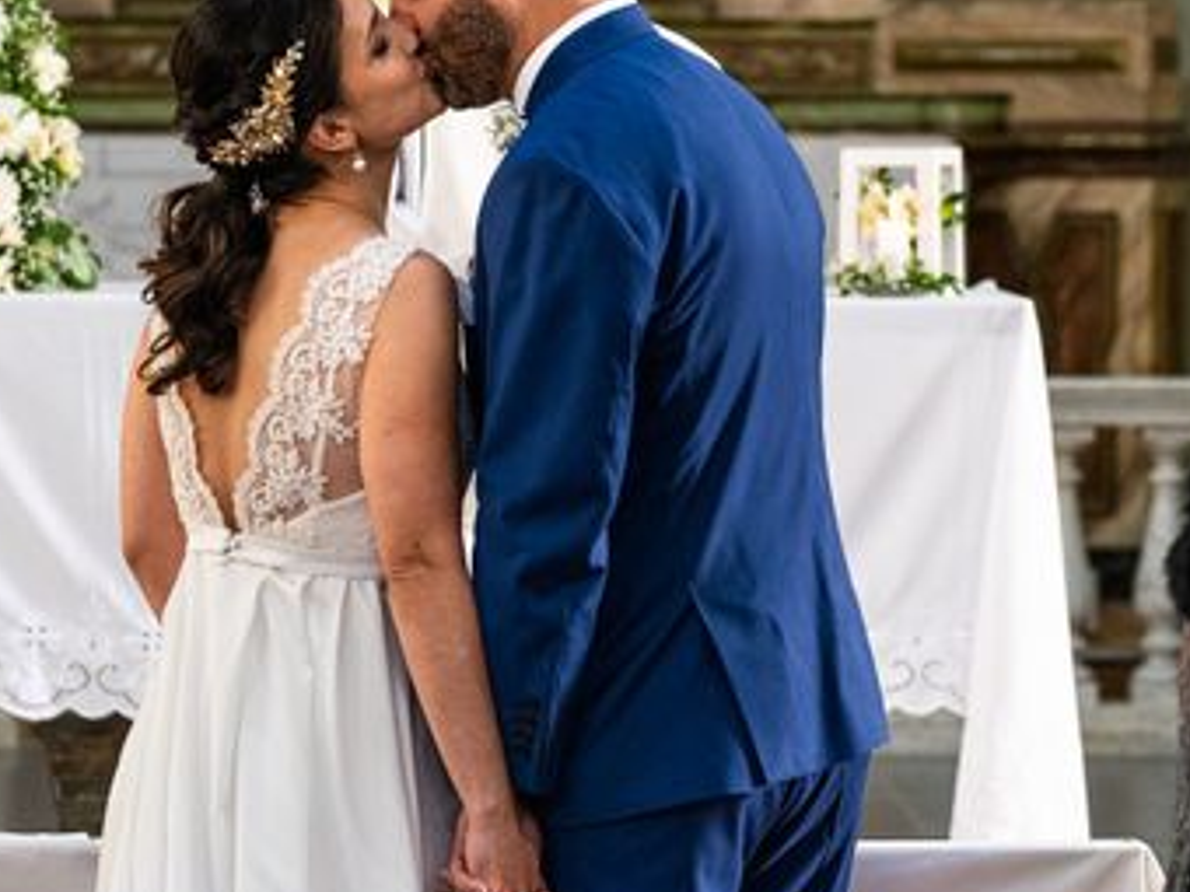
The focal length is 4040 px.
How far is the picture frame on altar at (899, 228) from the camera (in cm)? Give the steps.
Opposite edges: (899, 143), (899, 292)
Actual span ≈ 24.7 cm
Apparent span = 292 - 143 = 149 px
Depth = focal length * actual span / apparent span = 4040 * 24.7 / 149 = 669.7 cm
